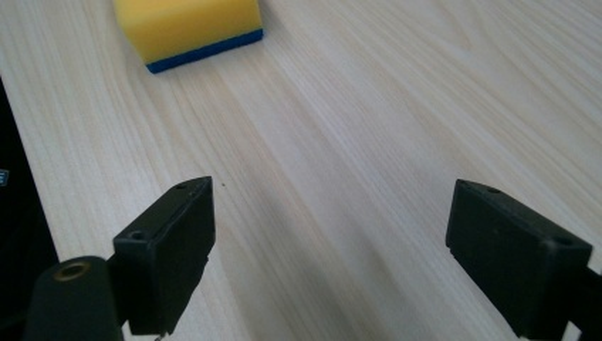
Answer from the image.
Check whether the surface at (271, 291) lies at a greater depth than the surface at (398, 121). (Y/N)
N
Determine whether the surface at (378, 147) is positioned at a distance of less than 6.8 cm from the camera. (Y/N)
N
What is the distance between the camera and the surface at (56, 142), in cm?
15.9 cm
